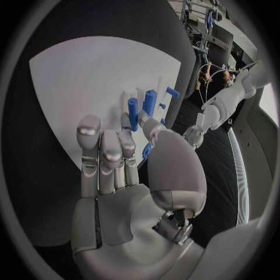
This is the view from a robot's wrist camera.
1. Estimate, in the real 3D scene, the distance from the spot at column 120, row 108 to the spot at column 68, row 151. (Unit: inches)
4.1 in.
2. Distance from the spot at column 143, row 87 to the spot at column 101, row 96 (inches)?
3.6 in.
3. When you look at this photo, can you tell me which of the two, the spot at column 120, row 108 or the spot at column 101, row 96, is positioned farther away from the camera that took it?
The spot at column 120, row 108.
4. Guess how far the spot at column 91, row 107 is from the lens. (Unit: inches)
3.6 in.
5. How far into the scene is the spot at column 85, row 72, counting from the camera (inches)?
2.5 in.
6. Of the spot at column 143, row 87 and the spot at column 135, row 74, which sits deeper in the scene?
The spot at column 143, row 87.
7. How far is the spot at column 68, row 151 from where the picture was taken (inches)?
3.3 in.
